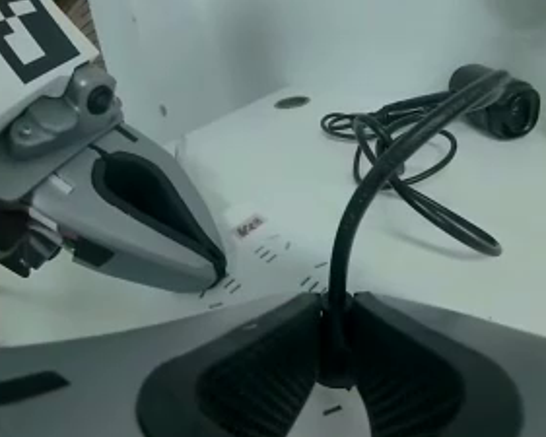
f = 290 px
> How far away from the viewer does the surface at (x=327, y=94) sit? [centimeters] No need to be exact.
52
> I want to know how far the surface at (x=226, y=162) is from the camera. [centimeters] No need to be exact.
38
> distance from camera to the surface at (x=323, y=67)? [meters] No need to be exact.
0.53
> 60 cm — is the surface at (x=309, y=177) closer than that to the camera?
yes
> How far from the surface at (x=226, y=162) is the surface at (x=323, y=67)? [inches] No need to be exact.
12
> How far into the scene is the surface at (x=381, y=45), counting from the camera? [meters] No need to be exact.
0.41
